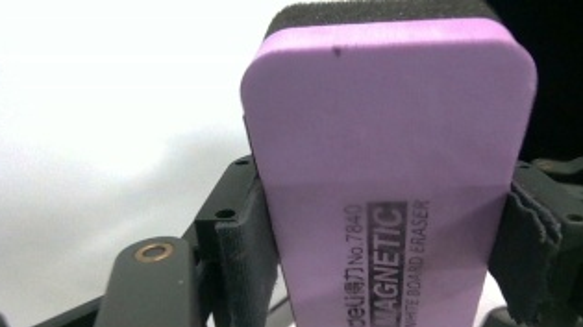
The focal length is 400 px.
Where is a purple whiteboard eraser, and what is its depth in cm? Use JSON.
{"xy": [387, 104], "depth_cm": 8.4}
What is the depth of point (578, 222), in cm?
7.7
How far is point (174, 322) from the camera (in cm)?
6.2
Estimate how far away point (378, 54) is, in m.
0.08
